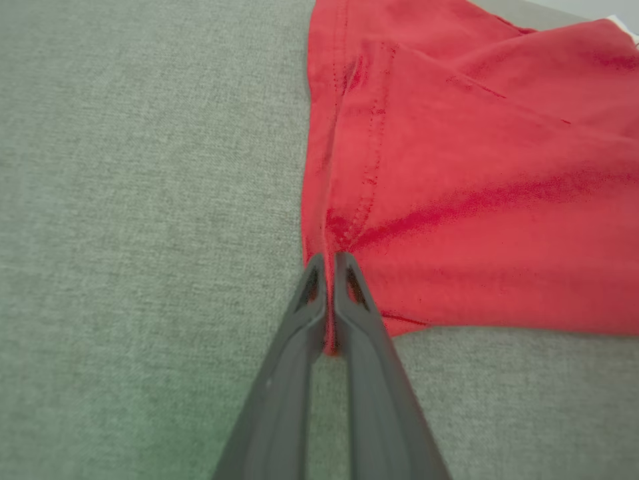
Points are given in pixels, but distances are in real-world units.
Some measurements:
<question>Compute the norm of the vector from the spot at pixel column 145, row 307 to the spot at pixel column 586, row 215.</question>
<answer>0.172 m</answer>
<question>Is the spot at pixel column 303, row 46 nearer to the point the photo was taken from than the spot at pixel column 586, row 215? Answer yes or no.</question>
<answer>no</answer>
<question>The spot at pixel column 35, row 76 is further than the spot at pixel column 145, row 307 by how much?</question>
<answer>0.033 m</answer>
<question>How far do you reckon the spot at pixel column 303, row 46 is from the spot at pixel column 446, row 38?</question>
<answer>0.078 m</answer>
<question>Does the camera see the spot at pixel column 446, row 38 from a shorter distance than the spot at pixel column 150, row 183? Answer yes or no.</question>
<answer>no</answer>
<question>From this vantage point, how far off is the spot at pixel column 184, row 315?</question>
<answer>0.099 m</answer>
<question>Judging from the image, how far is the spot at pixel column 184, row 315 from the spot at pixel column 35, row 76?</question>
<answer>0.126 m</answer>
